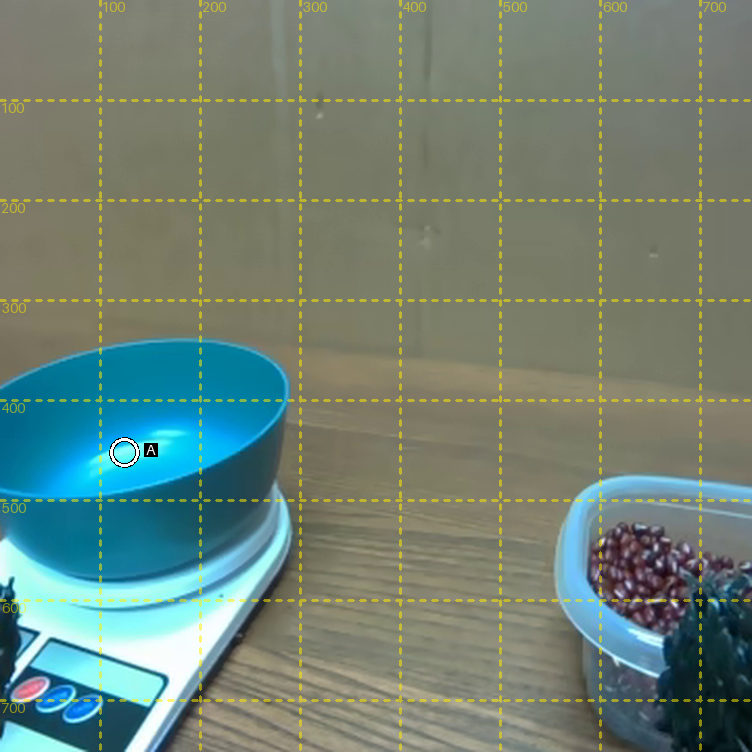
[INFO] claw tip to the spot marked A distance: 14.0in
